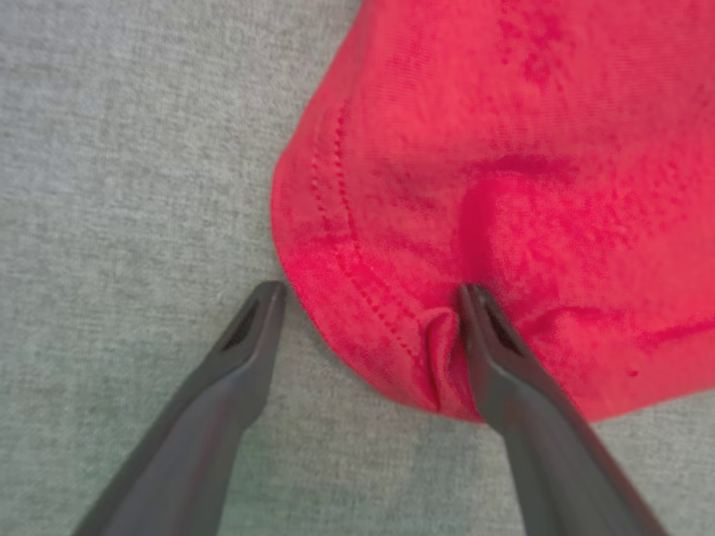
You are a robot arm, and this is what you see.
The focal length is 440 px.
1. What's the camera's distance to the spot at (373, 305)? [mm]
Roughly 97 millimetres.
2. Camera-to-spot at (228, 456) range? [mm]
Roughly 73 millimetres.
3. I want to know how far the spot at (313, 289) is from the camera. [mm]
Roughly 96 millimetres.
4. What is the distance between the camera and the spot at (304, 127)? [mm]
Roughly 96 millimetres.
